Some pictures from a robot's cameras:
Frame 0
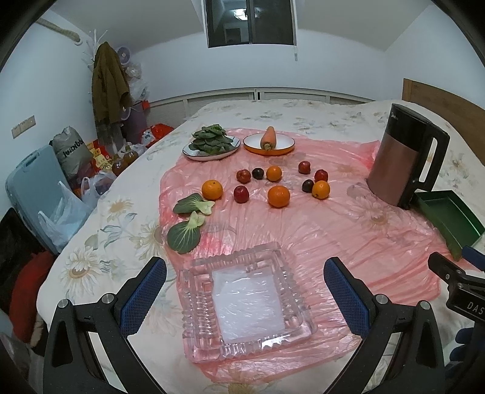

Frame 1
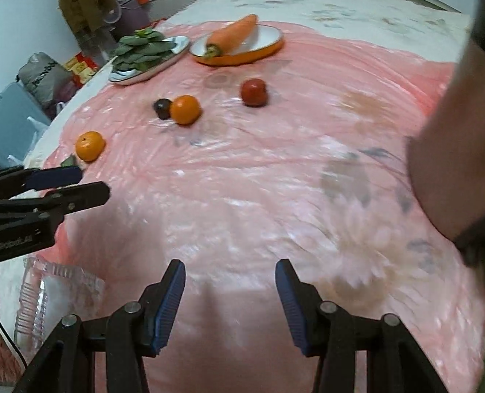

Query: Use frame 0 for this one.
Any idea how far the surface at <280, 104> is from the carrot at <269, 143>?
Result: 90 cm
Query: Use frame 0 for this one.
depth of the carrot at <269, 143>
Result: 53 cm
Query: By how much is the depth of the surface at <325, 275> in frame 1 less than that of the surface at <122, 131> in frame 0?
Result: 150 cm
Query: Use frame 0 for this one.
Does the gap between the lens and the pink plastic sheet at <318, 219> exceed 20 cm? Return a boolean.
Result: true
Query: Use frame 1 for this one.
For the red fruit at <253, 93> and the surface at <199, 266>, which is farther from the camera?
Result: the red fruit at <253, 93>
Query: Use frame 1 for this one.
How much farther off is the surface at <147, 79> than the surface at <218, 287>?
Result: 20 cm
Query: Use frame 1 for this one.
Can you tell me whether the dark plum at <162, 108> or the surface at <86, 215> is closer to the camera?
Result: the surface at <86, 215>
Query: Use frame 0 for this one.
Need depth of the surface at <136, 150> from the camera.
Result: 151 cm
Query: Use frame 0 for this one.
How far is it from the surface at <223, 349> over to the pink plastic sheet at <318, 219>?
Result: 27 cm
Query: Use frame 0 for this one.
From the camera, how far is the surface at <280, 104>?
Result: 121 cm
